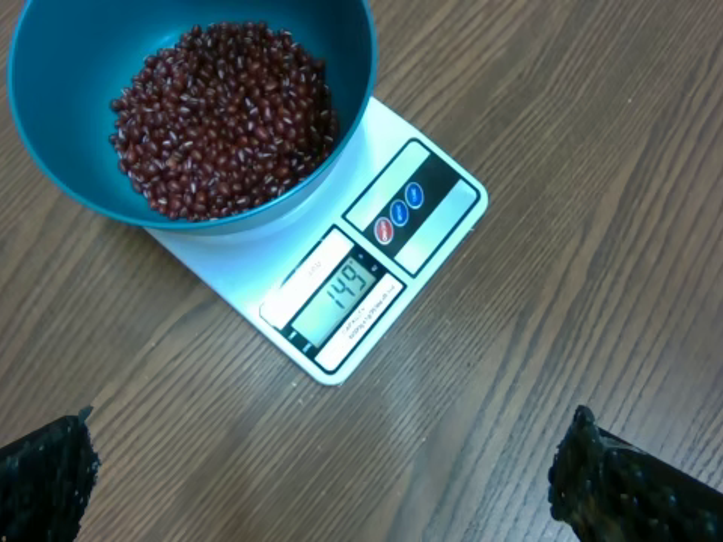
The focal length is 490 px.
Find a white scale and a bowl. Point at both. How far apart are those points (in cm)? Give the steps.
White scale: at (320, 273), depth ≈ 28.0 cm
Bowl: at (85, 39), depth ≈ 25.5 cm
Difference across the image ≈ 17.4 cm
Depth difference = 28.0 - 25.5 = 2.5 cm
Distance = sqrt(difference across the image^2 + depth difference^2) = sqrt(17.4^2 + 2.5^2) = 17.6 cm
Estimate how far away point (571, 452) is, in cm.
9.6
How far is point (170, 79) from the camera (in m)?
0.27
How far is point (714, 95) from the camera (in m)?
0.32
